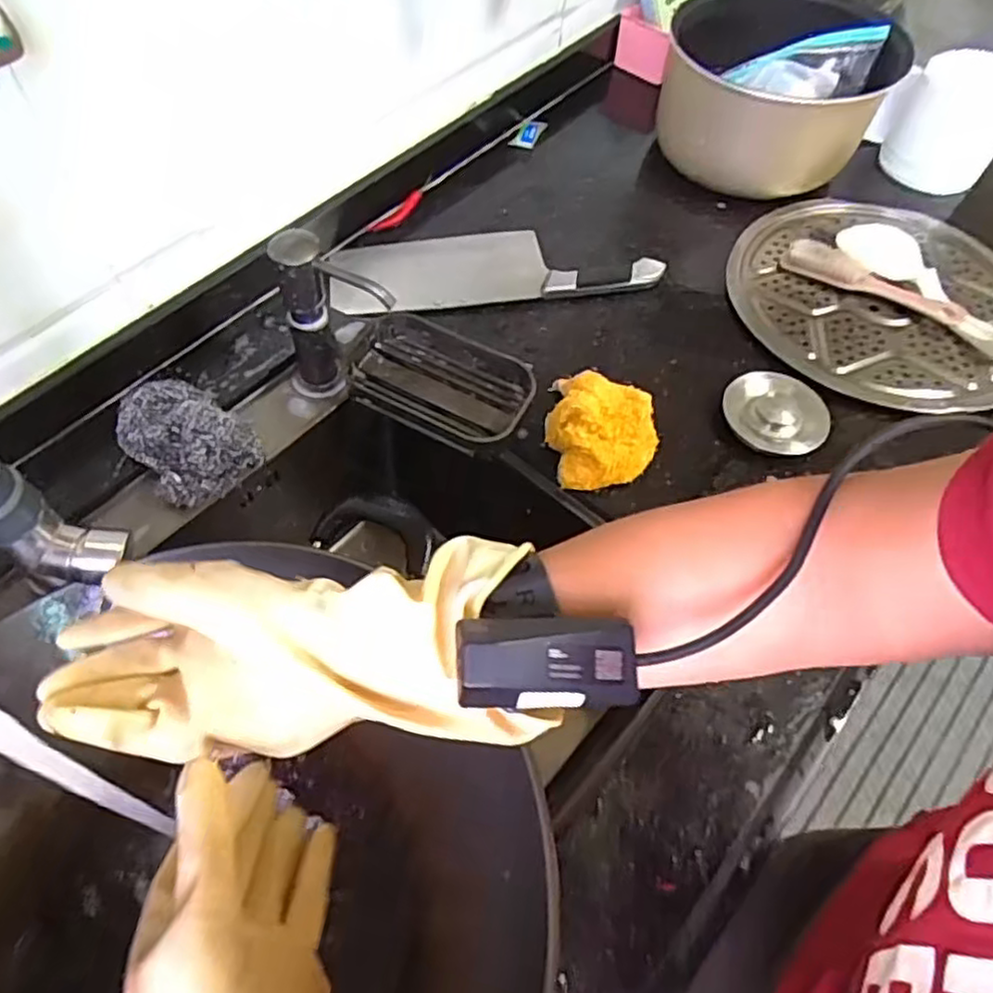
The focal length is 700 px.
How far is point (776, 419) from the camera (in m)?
0.58
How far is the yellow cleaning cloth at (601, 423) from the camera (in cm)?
56.5
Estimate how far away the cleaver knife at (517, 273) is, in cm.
69.9
